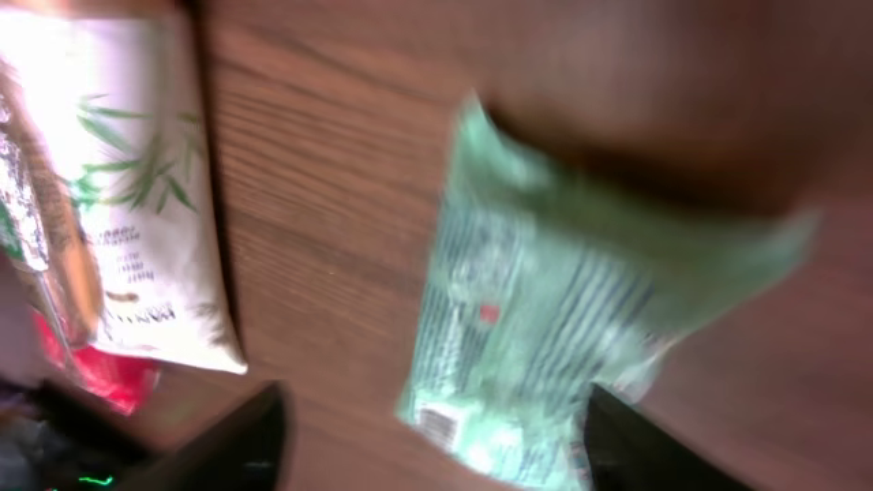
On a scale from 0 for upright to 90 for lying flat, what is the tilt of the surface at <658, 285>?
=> About 69 deg
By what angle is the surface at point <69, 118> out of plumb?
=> About 79 deg
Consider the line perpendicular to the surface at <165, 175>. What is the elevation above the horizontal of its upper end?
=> About 2 deg
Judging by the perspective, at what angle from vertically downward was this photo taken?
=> About 38 deg
